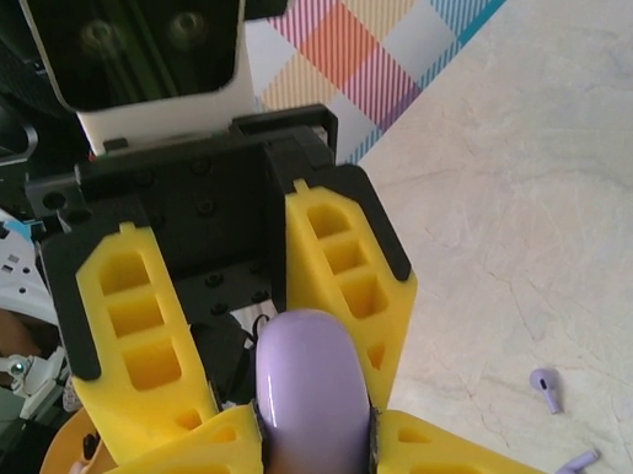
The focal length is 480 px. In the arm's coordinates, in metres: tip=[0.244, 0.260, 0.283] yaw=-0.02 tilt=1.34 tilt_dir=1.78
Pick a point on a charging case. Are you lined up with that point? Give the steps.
Charging case: at (314, 372)
Spot straight below the gripper: (320, 439)
Offset right in the picture ≈ 0.012 m
Offset up in the picture ≈ 0.003 m
Picture right, in the arm's axes = (cos(yaw), sin(yaw)) = (cos(-0.02), sin(-0.02)) = (1.000, -0.020)
Picture up, in the arm's axes = (-sin(yaw), cos(yaw)) = (0.020, 1.000)
Move = offset right × picture right + offset up × picture up = 0.012 × (1.000, -0.020) + 0.003 × (0.020, 1.000) = (0.012, 0.003) m
Goal = tip + move = (0.244, 0.260) + (0.012, 0.003) = (0.256, 0.263) m
Distance to move = √(0.012² + 0.003²) = 0.012 m
Lined up (within 0.02 m)? 0.012 < 0.02, so yes
